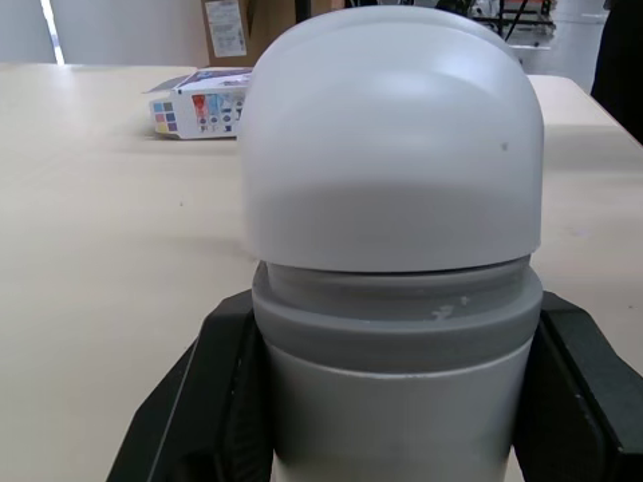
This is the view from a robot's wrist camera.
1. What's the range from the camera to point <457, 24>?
2.8 in
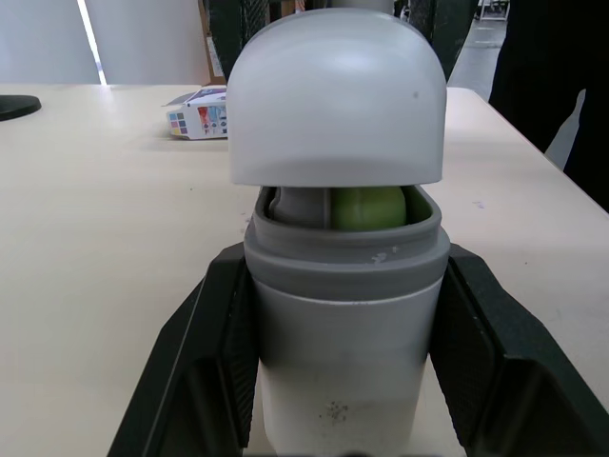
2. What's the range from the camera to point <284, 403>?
3.3 in
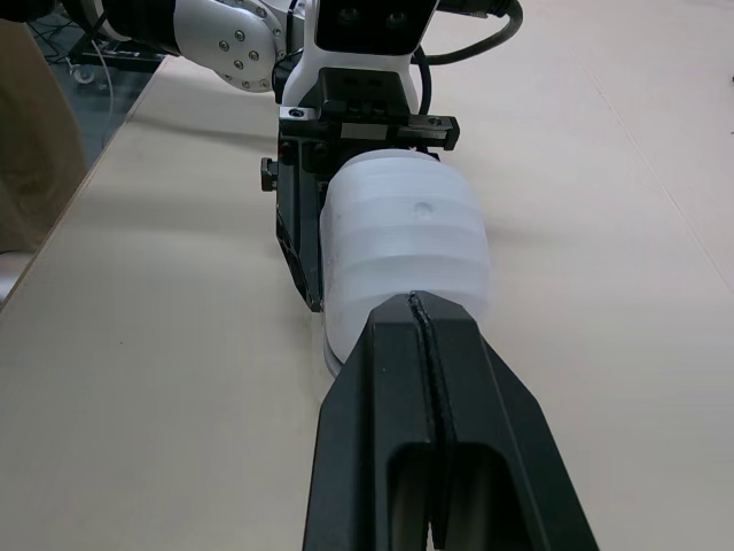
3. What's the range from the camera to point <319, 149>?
7.0 in
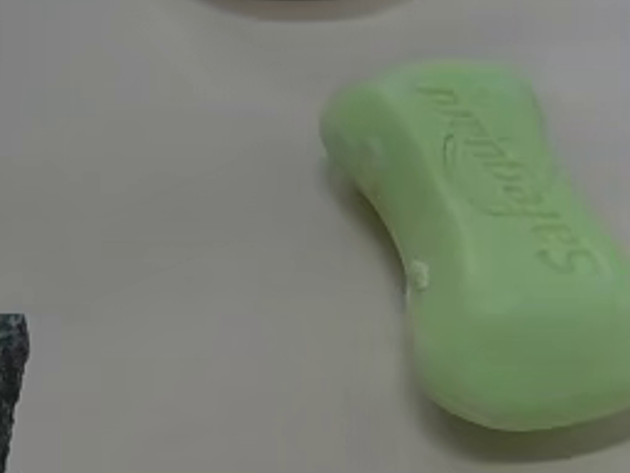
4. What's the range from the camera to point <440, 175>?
7.1 in
